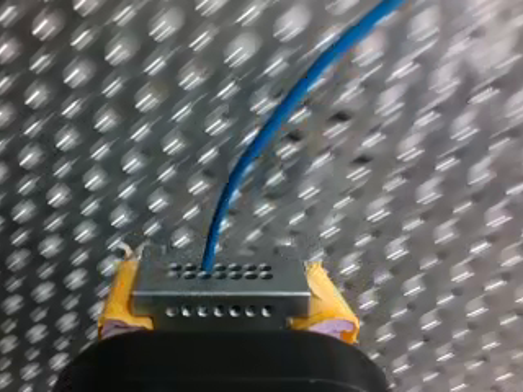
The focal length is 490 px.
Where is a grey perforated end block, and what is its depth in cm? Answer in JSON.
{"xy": [254, 293], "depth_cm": 11.1}
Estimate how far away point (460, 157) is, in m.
0.184
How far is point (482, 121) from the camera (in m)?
0.177
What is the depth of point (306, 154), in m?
0.191
